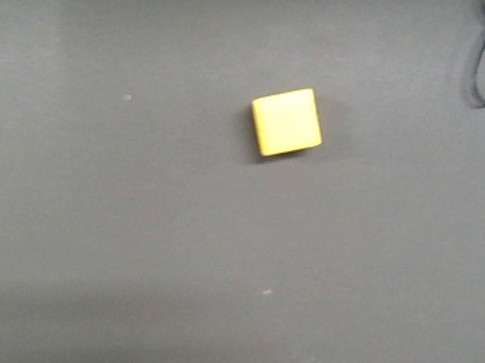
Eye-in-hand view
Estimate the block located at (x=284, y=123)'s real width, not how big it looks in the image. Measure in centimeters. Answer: Something like 5.8 cm.
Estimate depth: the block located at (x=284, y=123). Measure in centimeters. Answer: It's roughly 48.5 cm from the lens.
